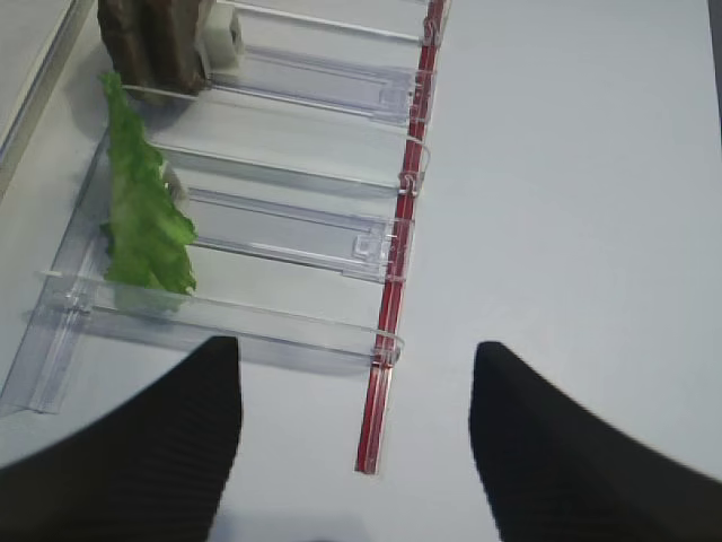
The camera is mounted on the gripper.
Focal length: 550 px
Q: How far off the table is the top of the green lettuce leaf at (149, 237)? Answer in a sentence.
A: Measured up from the table, the highest point of the green lettuce leaf at (149, 237) is at 9.8 cm.
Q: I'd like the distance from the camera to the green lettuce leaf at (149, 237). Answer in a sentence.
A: The distance from the camera to the green lettuce leaf at (149, 237) is 25.1 cm.
